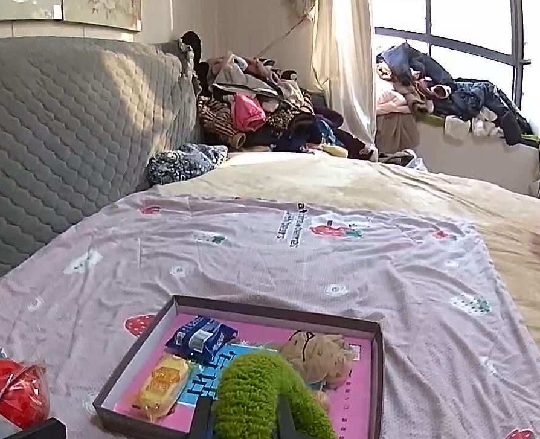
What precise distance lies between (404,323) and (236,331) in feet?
0.808

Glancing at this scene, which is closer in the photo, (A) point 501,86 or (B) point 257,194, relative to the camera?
(B) point 257,194

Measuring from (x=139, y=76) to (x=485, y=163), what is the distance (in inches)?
96.20

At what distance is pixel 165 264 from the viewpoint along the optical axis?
0.662 m

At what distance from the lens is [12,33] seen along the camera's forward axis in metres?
0.911

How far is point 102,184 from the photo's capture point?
109.4 centimetres

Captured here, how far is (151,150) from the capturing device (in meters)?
1.358

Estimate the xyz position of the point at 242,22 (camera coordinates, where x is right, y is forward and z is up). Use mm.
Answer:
(-173, 2526, 1519)

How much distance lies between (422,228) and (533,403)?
55.9cm

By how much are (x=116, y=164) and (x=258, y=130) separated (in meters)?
0.891

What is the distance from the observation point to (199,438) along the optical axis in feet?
0.256

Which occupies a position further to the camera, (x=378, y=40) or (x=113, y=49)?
(x=378, y=40)

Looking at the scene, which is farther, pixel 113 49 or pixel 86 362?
pixel 113 49

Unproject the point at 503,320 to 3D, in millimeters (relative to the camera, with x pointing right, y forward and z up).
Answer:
(393, 515, -142)

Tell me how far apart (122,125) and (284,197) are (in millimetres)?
626

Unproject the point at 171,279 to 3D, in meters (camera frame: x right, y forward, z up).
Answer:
(-0.168, 0.614, -0.100)

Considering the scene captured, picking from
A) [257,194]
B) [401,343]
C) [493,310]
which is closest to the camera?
[401,343]

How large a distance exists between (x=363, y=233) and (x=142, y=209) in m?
0.562

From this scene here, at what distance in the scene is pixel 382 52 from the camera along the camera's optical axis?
2.730 meters

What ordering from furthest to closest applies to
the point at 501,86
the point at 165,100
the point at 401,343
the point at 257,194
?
the point at 501,86, the point at 165,100, the point at 257,194, the point at 401,343

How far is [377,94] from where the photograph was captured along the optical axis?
2501mm

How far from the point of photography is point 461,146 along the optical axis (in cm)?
254.1

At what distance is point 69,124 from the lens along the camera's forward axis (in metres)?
0.956
